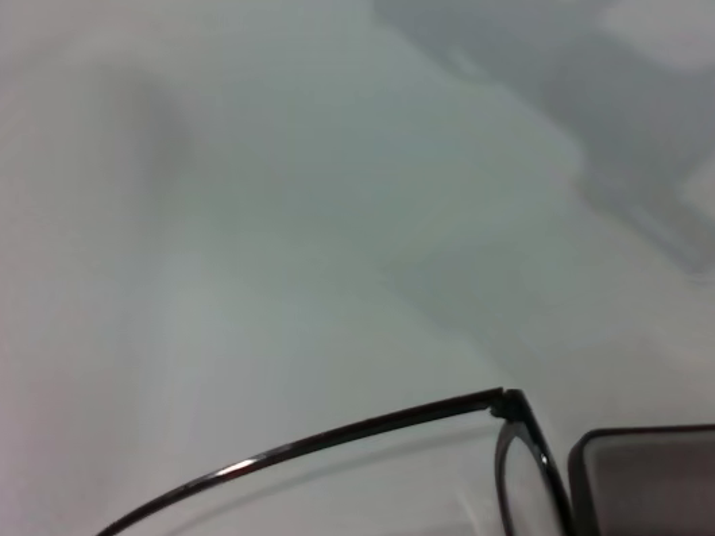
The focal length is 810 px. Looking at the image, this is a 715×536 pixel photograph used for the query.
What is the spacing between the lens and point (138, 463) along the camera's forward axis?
0.815 ft

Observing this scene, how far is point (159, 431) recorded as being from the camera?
254 mm

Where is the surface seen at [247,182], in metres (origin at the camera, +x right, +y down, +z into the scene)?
(-0.040, -0.031, 0.295)

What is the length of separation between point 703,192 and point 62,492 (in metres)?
0.249

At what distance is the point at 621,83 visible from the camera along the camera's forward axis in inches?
13.19

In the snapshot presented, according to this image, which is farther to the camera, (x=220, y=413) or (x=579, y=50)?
(x=579, y=50)

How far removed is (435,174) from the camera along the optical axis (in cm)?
30.4

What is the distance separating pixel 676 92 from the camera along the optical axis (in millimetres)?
334

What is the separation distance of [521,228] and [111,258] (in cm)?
14.4

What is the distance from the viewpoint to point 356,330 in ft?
0.899

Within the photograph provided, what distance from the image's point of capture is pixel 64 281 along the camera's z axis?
0.893 ft

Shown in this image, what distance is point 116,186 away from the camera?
0.289 m

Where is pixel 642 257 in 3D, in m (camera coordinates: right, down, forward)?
(0.105, -0.004, 0.299)

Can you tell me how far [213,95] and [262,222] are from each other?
5.8cm

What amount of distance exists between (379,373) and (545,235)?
8.3 centimetres

